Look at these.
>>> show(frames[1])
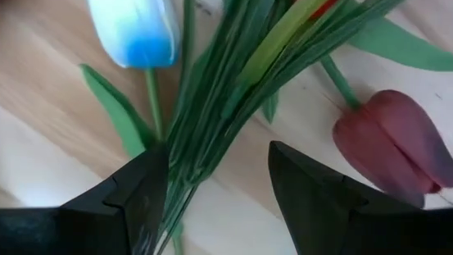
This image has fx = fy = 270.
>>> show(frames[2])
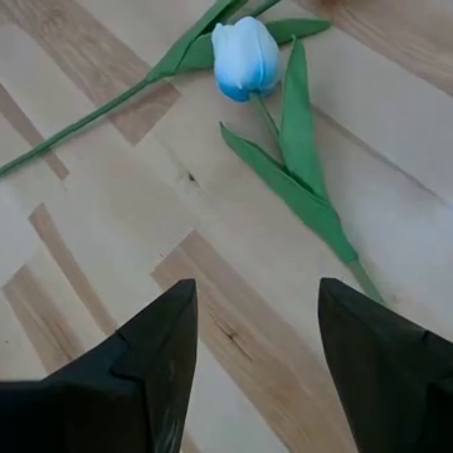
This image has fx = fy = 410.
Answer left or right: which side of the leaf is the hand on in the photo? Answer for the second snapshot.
Left.
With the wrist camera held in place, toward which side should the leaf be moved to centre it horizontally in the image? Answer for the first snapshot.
Right.
